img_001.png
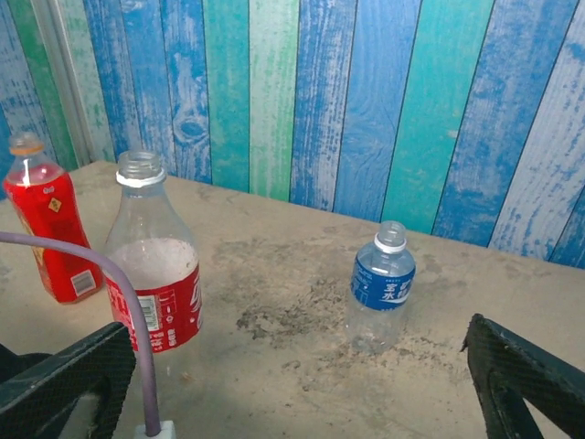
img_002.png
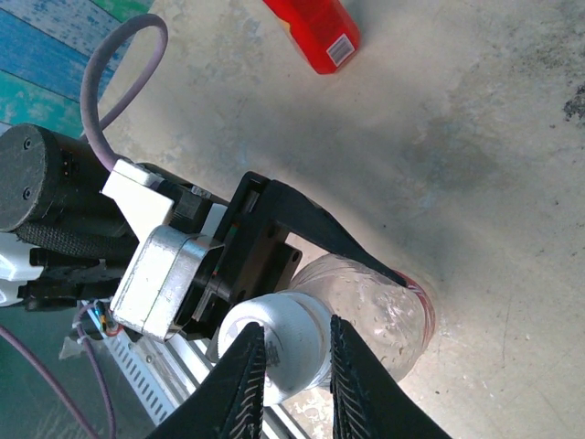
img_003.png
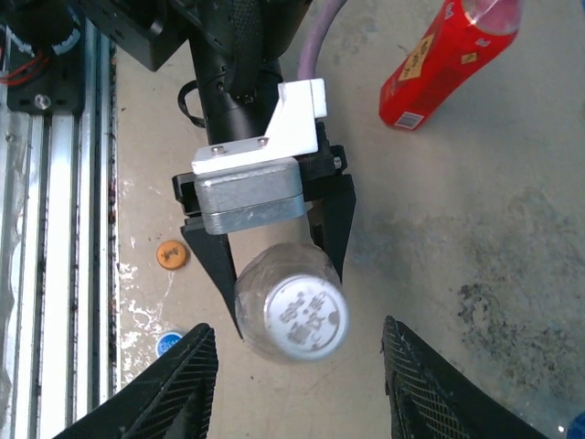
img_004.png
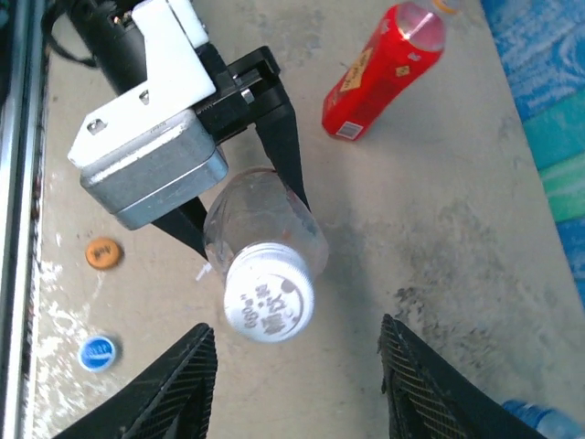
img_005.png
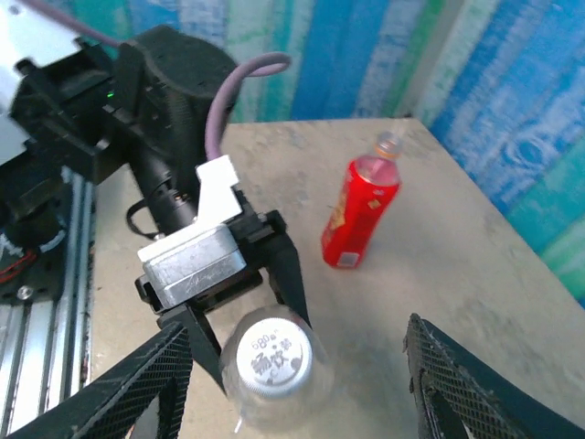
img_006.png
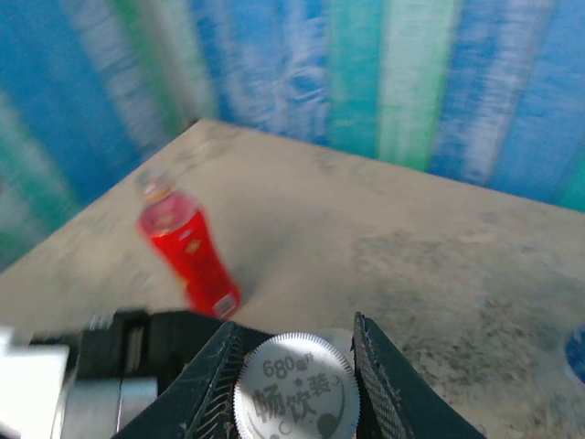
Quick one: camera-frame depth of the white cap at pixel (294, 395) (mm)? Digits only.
81
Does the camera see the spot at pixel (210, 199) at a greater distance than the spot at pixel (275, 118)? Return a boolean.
False
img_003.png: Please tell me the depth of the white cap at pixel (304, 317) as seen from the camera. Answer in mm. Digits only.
127
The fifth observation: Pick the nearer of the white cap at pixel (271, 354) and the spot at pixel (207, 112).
white cap at pixel (271, 354)
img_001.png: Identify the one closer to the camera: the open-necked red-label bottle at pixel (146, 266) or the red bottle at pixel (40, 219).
open-necked red-label bottle
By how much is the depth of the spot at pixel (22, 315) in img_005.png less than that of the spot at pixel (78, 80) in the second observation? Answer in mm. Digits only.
208
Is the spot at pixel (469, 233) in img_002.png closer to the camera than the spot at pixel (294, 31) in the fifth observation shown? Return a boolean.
True
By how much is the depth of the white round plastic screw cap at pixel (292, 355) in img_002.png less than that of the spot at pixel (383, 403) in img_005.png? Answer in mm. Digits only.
316
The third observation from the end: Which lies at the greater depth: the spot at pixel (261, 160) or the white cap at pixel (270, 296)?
spot at pixel (261, 160)
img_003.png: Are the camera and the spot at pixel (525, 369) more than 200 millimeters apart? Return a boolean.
True
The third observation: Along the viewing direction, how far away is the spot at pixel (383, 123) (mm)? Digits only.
457
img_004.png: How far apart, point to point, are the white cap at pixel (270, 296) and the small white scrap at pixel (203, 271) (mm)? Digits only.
274
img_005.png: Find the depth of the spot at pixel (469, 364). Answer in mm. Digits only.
67
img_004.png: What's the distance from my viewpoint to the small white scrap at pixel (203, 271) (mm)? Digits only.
373
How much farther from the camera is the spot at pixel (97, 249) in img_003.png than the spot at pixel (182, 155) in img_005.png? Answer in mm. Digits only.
153
